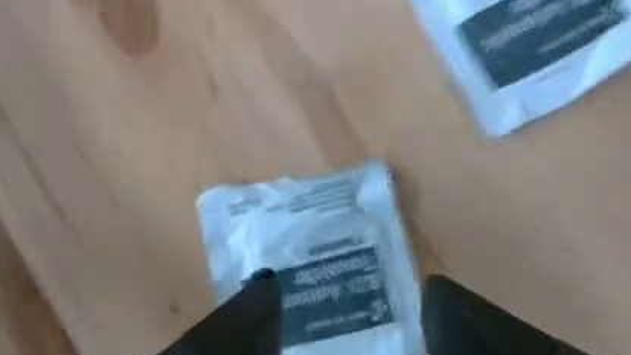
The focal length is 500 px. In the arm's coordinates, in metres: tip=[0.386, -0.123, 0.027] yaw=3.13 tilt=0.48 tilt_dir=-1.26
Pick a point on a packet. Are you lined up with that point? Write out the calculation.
Packet: pixel (313, 229)
Spot straight below the gripper: (368, 299)
Error right in the picture ≈ -0.013 m
Error up in the picture ≈ 0.018 m
Picture right, in the arm's axes = (cos(yaw), sin(yaw)) = (cos(3.13), sin(3.13)) = (-1.000, 0.012)
Picture up, in the arm's axes = (-sin(yaw), cos(yaw)) = (-0.012, -1.000)
Move = error right × picture right + error up × picture up = -0.013 × (-1.000, 0.012) + 0.018 × (-0.012, -1.000) = (0.013, -0.018) m
Goal = tip + move = (0.386, -0.123) + (0.013, -0.018) = (0.399, -0.141) m
Distance to move = √(0.013² + (-0.018)²) = 0.022 m
Lined up (within 0.02 m)? 0.022 ≥ 0.02, so no
